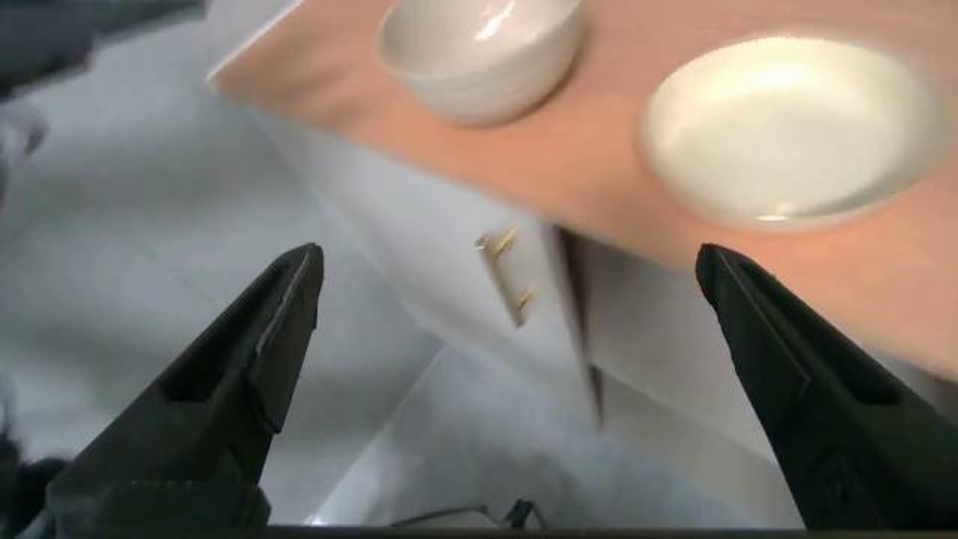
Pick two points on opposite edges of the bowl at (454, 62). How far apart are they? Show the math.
Physical size: about 13.0 cm
Edges: (382, 62), (571, 62)
Size in pixels = 571 - 382 = 189 px
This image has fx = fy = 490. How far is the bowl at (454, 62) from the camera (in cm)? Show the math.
Distance from the camera = focal length * physical size / size in pixels = 490 * 13.0 / 189 = 33.7 cm
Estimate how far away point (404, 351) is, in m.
1.05
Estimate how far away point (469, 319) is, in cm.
74.0
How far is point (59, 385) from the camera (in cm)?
58.2
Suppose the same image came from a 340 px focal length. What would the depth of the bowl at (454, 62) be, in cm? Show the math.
Distance from the camera = focal length * physical size / size in pixels = 340 * 13.0 / 189 = 23.4 cm
